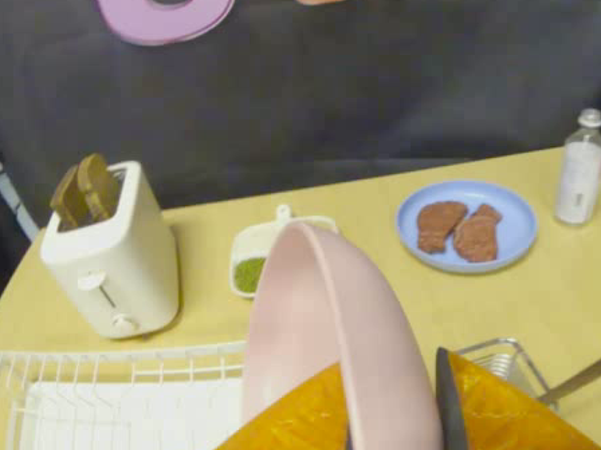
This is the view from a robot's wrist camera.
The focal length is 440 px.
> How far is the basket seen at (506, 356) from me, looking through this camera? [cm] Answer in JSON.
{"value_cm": 35.4}
